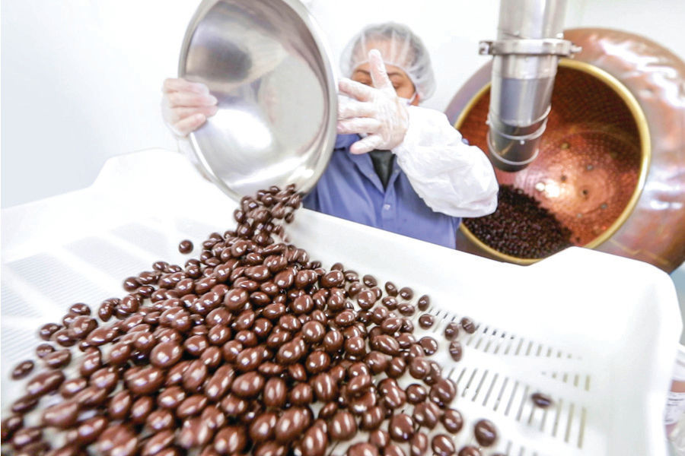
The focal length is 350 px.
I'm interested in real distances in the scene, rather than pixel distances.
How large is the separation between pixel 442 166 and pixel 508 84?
14.9 inches

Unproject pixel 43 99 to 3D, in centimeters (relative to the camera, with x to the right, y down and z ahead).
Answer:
(-119, -51, 139)

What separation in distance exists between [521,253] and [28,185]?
1972mm

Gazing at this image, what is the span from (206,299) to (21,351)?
32 centimetres

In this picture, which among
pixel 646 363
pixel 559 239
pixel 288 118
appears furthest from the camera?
pixel 559 239

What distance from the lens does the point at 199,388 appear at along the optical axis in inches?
19.3

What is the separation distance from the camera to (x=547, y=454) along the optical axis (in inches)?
17.2

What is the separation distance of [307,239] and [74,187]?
1.33 meters

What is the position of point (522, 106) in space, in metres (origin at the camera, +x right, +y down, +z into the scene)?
(0.57, -0.39, 1.10)

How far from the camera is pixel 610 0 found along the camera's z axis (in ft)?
5.29

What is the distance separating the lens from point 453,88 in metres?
1.92

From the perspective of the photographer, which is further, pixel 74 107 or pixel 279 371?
pixel 74 107

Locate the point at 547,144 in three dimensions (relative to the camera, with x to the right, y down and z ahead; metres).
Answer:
(0.95, -0.39, 1.61)

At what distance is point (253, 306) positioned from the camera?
0.64 metres

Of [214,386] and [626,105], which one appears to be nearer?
[214,386]

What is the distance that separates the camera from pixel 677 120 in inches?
41.2

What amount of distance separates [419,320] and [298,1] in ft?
2.32

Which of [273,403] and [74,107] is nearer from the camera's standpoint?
[273,403]

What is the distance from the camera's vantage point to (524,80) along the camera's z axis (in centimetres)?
103

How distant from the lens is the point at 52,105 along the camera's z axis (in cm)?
143

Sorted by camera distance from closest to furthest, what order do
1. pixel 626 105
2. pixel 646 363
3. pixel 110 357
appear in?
pixel 646 363 → pixel 110 357 → pixel 626 105

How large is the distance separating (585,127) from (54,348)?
189cm

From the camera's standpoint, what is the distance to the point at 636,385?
431 millimetres
